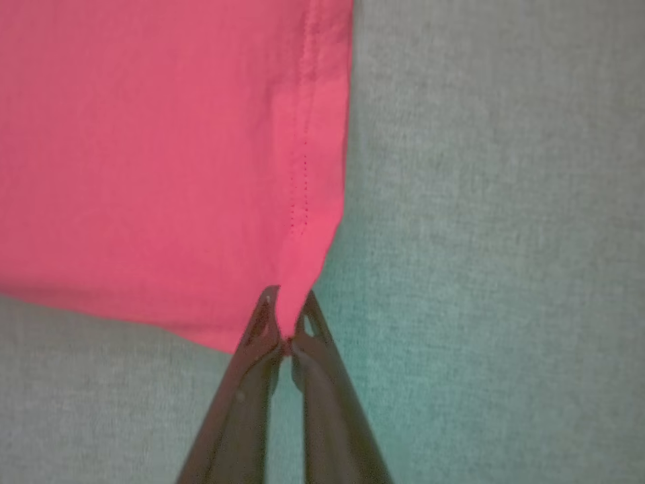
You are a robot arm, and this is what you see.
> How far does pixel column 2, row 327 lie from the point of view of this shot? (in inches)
Roughly 4.4 inches.
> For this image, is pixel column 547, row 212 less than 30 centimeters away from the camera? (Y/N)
Y.
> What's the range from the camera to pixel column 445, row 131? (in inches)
Roughly 5.4 inches.
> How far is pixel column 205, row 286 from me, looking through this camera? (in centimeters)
Roughly 11.0 centimeters.
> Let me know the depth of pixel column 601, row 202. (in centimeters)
Roughly 14.3 centimeters.
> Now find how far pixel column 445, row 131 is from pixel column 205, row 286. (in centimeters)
Roughly 10.8 centimeters.
